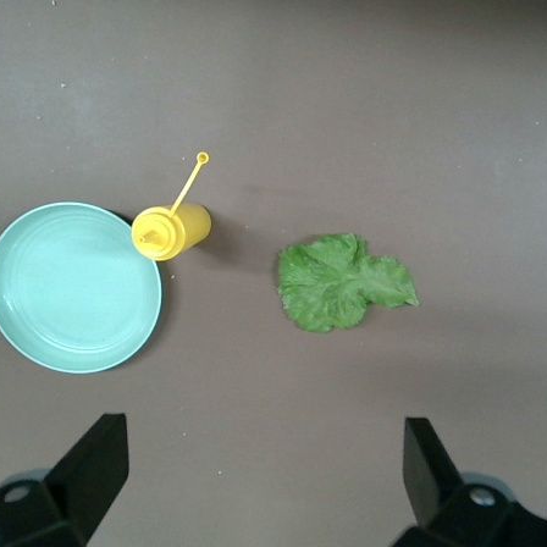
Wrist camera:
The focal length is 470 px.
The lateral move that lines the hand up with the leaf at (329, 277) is 4.7cm right.
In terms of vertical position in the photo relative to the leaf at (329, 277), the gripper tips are further down.
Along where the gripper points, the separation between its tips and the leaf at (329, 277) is 39.1cm.
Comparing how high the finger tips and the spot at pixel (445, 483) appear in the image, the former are higher.
